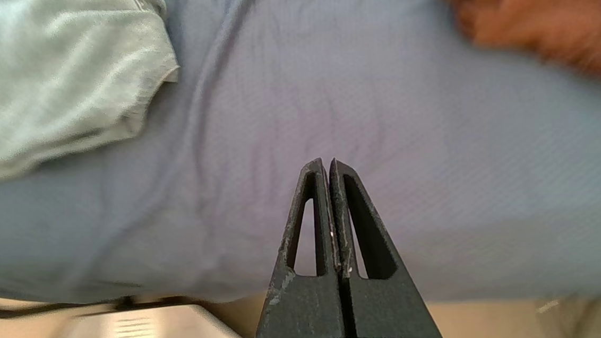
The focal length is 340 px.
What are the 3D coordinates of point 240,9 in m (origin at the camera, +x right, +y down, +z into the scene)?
(-0.072, -0.194, 0.419)

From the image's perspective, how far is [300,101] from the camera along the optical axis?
15.36 inches

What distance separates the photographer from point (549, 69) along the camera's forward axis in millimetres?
368

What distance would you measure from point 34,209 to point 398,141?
1.317ft

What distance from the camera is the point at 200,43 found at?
0.416 m

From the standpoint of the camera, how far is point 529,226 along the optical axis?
33.6 cm

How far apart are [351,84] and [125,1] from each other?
26.4cm

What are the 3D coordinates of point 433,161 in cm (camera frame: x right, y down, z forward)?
(13.8, -0.7, 35.8)

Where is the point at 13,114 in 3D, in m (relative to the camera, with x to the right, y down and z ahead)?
(-0.301, -0.057, 0.357)

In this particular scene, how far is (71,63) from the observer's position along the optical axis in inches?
14.21

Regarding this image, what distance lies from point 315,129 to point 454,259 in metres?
0.198

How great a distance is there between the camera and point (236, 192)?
1.221 ft

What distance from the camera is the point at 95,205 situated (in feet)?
1.245

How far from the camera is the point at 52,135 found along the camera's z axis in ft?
1.151

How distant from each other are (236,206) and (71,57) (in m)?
0.235

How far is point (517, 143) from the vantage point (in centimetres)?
35.3

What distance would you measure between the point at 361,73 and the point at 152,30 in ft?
0.783

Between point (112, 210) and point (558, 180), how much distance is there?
46.8 centimetres
